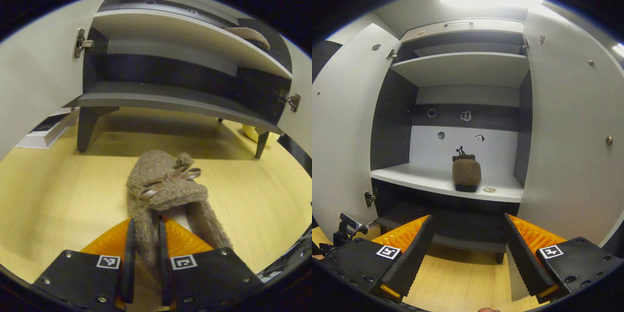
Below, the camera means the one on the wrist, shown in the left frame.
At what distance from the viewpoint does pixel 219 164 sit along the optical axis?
0.31 meters

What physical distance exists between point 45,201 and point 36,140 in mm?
184

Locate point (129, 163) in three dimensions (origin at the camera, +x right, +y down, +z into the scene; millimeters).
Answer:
(-49, 16, 255)

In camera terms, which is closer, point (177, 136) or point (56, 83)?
point (56, 83)

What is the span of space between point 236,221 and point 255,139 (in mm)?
430

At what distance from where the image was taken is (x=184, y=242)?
8.9 centimetres

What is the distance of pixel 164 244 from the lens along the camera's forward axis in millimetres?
87

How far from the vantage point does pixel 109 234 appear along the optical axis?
0.326ft

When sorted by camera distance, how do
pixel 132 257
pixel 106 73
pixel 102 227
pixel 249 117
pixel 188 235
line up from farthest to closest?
pixel 106 73 > pixel 249 117 > pixel 102 227 > pixel 188 235 > pixel 132 257

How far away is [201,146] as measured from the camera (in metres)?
0.36

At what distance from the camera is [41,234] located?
10.7cm

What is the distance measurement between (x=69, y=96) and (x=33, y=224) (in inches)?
8.56

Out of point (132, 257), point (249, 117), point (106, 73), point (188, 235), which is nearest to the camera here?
point (132, 257)

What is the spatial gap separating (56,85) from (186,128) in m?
0.38

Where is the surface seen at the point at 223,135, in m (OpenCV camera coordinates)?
(0.239, -0.081, 0.449)

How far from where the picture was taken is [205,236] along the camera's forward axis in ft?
0.42

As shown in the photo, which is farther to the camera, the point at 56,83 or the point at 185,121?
the point at 185,121

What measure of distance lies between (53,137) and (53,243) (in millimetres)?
276

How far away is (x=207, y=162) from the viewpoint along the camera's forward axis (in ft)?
1.01

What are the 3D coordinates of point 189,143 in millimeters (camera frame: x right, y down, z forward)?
(87, -35, 355)

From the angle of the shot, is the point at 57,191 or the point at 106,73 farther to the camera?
the point at 106,73

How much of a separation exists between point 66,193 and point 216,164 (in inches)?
12.38

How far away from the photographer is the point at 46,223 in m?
0.12
